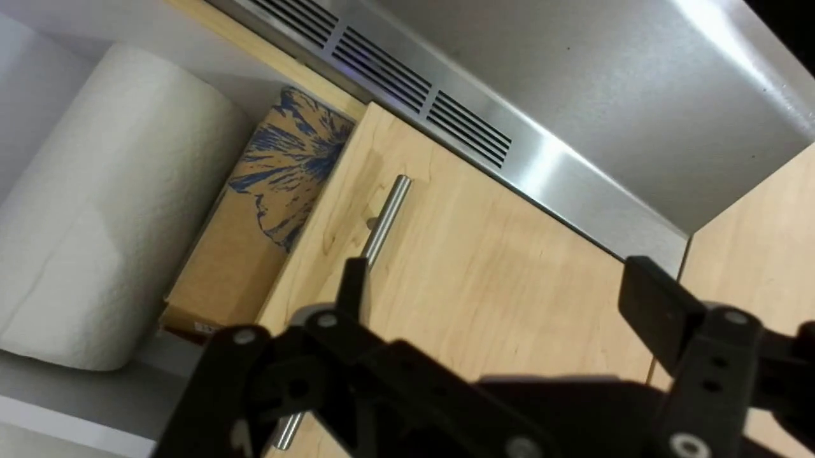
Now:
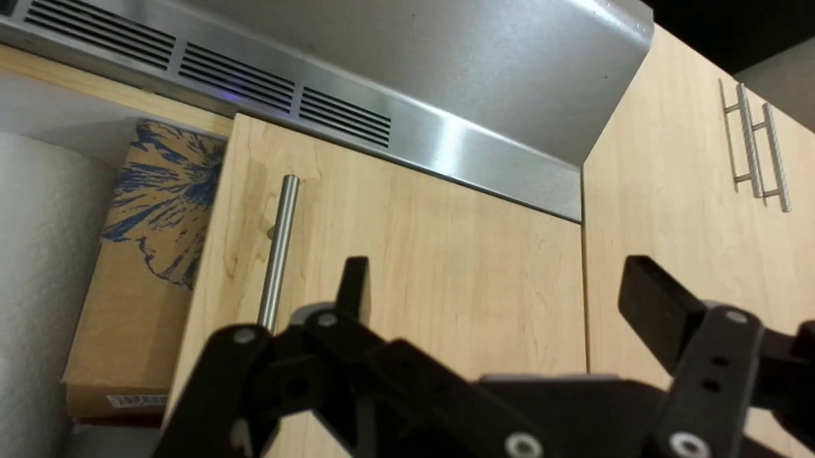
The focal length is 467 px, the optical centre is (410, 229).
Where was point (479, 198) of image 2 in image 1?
[574, 240]
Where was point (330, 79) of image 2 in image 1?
[465, 89]
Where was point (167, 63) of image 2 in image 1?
[324, 42]
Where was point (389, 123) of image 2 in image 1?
[509, 145]
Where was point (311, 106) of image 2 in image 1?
[440, 111]
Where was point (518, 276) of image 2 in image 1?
[589, 328]
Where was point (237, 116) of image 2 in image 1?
[370, 104]
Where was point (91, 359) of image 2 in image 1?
[193, 289]
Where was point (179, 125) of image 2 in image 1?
[318, 99]
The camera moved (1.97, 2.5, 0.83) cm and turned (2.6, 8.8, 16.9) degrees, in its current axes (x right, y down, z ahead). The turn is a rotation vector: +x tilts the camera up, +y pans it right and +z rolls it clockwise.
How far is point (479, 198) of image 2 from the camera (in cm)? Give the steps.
In image 1: (574, 240)
Lens distortion: small
With the camera's turn undone = (574, 240) rotated by (-2.6, -8.8, -16.9) degrees = (497, 224)
Parallax in y = 224 − 198 = 26 px
Pixels from centre = 224 − 229 = -5 px
Depth = (focal length × move down − pixels from centre × move ahead) ÷ parallax = (467 × 2.5 − (-5) × 0.83) ÷ 26 = (1167.5 − (-4.15)) ÷ 26 = 1171.65 ÷ 26 = 45.1 cm
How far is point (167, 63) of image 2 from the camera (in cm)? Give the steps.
In image 1: (324, 42)
Lens distortion: small
With the camera's turn undone = (324, 42) rotated by (-2.6, -8.8, -16.9) degrees = (200, 102)
Parallax in y = 102 − 63 = 39 px
Pixels from centre = 102 − 229 = -127 px
Depth = (focal length × move down − pixels from centre × move ahead) ÷ parallax = (467 × 2.5 − (-127) × 0.83) ÷ 39 = (1167.5 − (-105.41)) ÷ 39 = 1272.91 ÷ 39 = 32.6 cm
